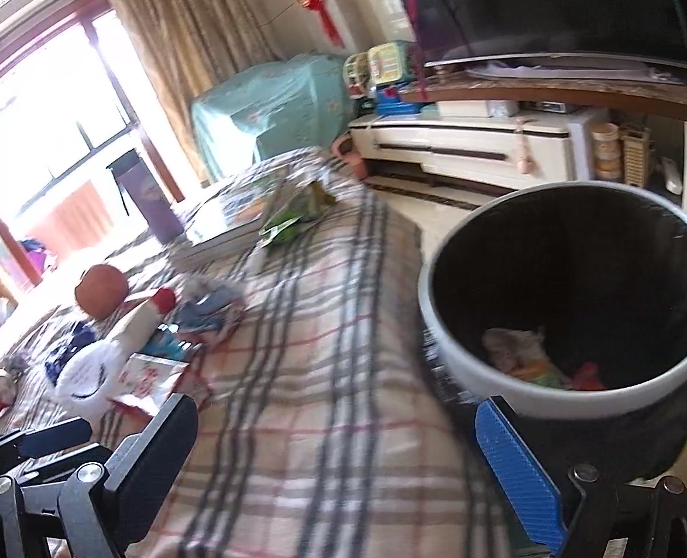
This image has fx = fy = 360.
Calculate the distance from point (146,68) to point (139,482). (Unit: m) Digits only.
2.70
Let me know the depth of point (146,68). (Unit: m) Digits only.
1.89
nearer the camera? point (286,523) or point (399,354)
point (286,523)
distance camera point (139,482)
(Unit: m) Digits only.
0.07
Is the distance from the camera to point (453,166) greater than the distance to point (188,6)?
No
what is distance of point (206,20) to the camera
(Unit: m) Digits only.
1.99
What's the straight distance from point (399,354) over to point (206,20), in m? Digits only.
2.82
